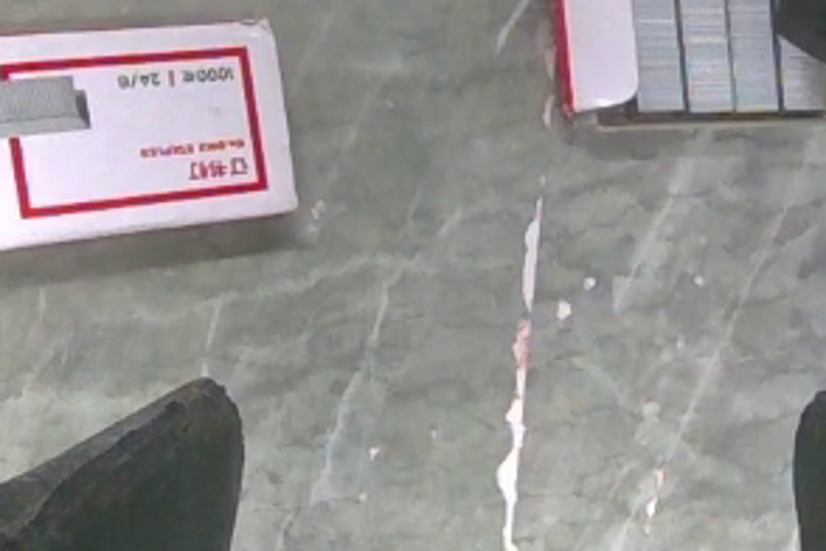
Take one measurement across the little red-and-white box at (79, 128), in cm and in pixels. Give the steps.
True span ≈ 3.6 cm
Edge pixels: (67, 33), (94, 236)
Span in pixels = √((94 − 67)² + (236 − 33)²) = 205 px
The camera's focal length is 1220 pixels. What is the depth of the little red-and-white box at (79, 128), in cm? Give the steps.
Distance = focal length × true span ÷ span in pixels = 1220 × 3.6 ÷ 205 = 21.4 cm
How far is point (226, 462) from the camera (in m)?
0.145
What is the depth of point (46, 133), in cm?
21.0
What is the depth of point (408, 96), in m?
0.256
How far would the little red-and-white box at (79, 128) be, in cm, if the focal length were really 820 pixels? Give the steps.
Distance = focal length × true span ÷ span in pixels = 820 × 3.6 ÷ 205 = 14.4 cm
